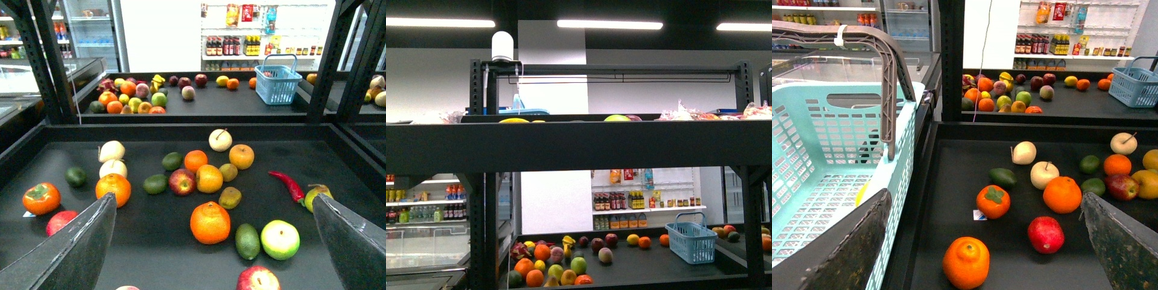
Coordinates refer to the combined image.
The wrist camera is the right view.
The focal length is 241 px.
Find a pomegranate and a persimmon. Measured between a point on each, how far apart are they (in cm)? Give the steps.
Pomegranate: at (1045, 234), depth ≈ 51.4 cm
Persimmon: at (993, 201), depth ≈ 59.5 cm
Offset in the image plane ≈ 11.4 cm
Depth offset = 59.5 − 51.4 = 8.1 cm
Straight-line distance = √(offset in the image plane² + depth offset²) = √(11.4² + 8.1²) = 14.0 cm
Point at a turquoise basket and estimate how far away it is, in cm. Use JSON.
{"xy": [820, 151], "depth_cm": 51.2}
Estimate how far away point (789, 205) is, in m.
0.42
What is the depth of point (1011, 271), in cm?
50.2
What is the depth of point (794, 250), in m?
0.36
